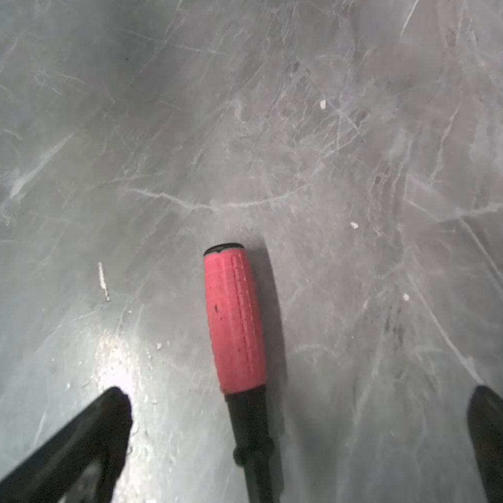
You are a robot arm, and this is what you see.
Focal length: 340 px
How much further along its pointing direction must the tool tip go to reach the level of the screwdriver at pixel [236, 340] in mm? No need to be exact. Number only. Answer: 36
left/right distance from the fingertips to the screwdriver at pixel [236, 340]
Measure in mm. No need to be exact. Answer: 20 to the left
